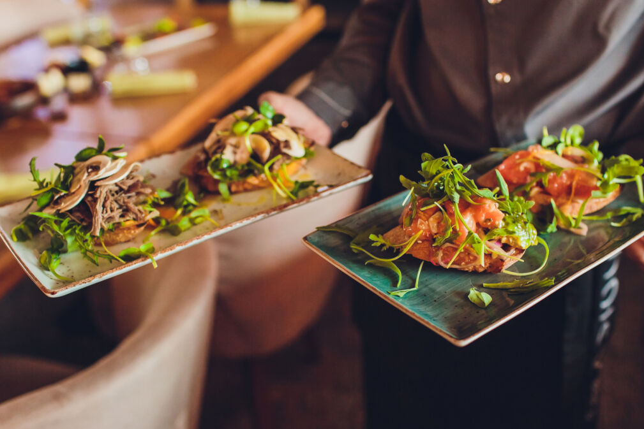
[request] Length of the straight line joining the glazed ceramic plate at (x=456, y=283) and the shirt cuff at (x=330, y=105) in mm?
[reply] approx. 303 mm
